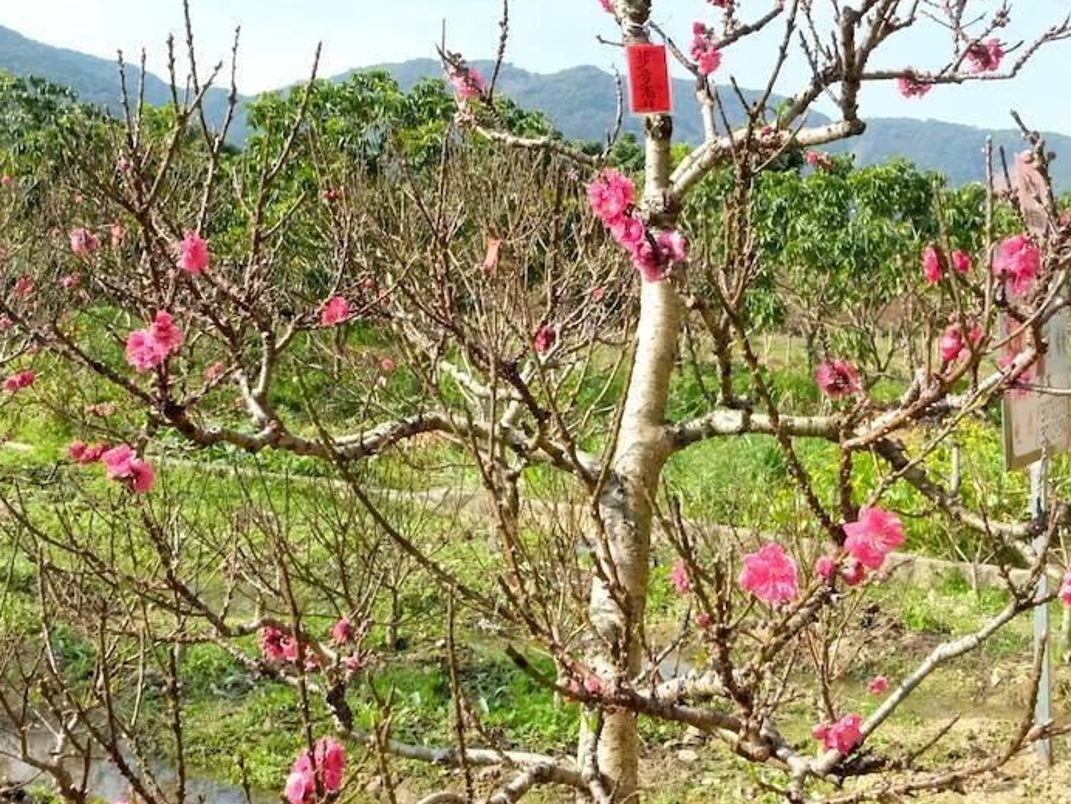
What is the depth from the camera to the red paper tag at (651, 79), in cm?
246.9
